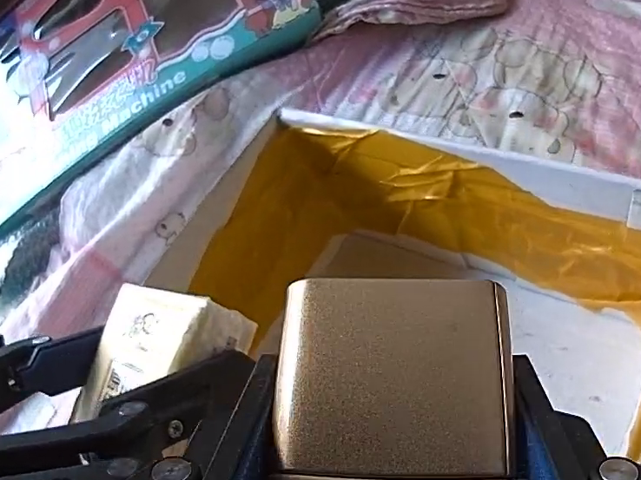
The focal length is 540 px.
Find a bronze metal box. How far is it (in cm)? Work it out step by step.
Position in the image: (393, 377)
Opposite edges: (274, 409), (512, 409)
Size in the image = 512 - 274 = 238 px
True size ≈ 4.5 cm
Distance = focal length × true size / size in the image = 540 × 4.5 / 238 = 10.2 cm
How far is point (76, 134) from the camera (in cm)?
46.0
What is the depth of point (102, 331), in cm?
17.5
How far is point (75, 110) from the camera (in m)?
0.470
